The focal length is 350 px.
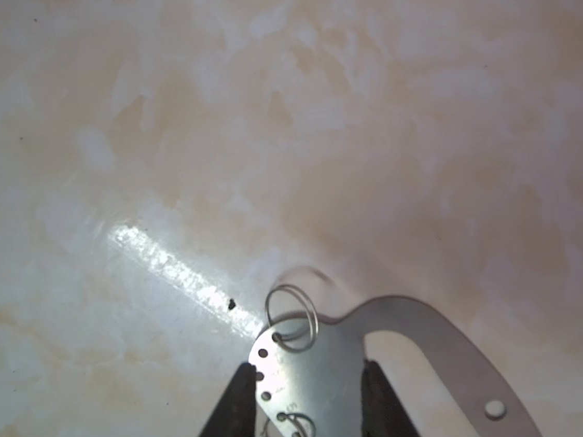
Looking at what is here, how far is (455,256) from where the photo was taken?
0.418 feet

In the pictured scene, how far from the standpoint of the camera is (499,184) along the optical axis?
0.391 ft

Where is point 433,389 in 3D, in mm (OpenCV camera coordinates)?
(56, 62, 141)

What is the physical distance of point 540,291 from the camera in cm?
12.6

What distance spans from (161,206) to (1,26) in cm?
8.6

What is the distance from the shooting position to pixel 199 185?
134mm

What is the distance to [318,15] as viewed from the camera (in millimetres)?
114

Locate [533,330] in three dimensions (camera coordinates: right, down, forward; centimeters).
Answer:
(9.1, 3.9, 13.0)

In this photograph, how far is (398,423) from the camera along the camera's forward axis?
2.92 inches

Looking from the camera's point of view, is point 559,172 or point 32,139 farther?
point 32,139

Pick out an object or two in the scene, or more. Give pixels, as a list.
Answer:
- keyring [313, 388]

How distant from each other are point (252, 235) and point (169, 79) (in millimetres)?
62

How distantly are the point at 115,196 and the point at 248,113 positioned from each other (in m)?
0.061

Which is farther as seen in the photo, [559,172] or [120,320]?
[120,320]

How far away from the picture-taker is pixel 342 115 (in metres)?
0.121

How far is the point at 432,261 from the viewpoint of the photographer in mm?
129

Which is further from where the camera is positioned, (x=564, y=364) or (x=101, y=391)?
(x=101, y=391)

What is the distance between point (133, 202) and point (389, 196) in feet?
0.322
